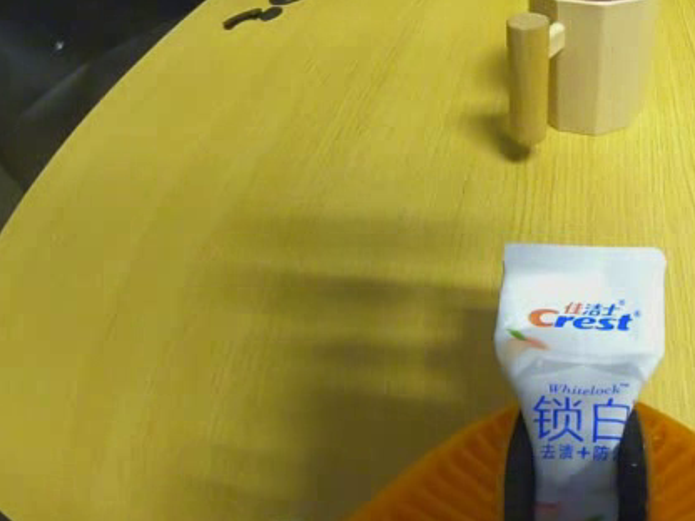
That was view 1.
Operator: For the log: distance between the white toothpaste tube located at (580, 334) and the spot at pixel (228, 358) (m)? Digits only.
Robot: 0.207
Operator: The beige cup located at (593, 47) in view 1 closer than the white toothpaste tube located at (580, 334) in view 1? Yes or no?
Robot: No.
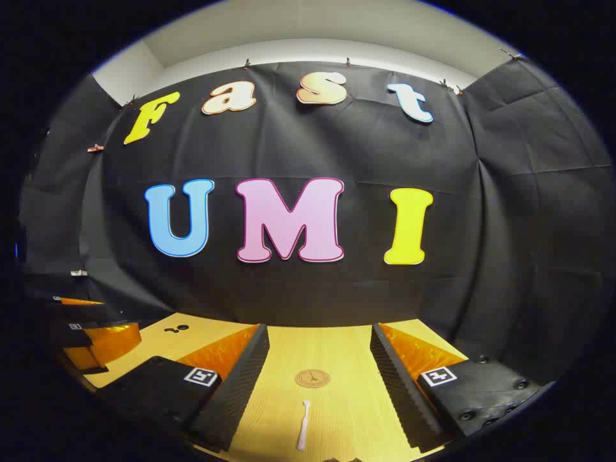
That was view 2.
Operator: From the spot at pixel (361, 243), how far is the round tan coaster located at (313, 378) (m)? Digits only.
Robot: 0.496
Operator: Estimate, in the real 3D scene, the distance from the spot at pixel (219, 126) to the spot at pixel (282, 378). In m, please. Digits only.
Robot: 0.940
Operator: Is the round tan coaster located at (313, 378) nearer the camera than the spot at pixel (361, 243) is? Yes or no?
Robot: Yes.
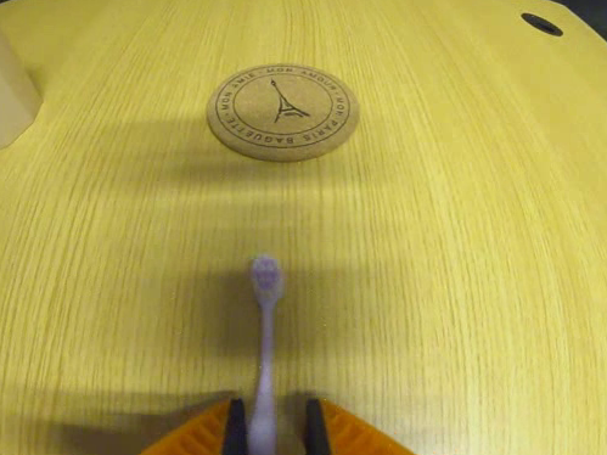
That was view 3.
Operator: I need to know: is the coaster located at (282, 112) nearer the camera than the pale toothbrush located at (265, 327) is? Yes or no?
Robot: No.
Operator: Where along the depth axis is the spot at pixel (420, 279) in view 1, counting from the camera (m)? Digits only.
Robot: 0.278
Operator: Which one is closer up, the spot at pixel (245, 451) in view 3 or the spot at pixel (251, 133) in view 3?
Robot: spot at pixel (245, 451) in view 3
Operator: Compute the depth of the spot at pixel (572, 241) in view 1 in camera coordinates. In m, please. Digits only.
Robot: 0.261
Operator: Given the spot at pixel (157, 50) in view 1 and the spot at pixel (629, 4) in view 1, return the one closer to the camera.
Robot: spot at pixel (629, 4) in view 1
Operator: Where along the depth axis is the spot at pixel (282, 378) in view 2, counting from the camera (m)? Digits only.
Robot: 0.389
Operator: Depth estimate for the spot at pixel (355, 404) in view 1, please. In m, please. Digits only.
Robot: 0.250
